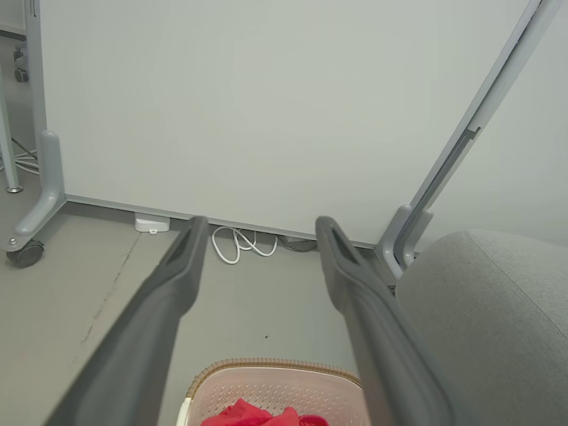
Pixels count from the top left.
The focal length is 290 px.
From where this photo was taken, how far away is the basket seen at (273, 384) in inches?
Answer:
Maybe 18.0 inches.
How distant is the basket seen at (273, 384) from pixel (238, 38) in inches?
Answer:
Roughly 25.1 inches in a straight line.
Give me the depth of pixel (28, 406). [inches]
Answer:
Maybe 16.3 inches.
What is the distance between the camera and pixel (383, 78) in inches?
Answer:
Depth: 25.7 inches.
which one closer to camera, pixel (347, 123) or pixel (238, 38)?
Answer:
Pixel (238, 38) is the nearer one.
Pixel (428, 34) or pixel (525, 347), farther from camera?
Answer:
Pixel (428, 34) is the more distant one.
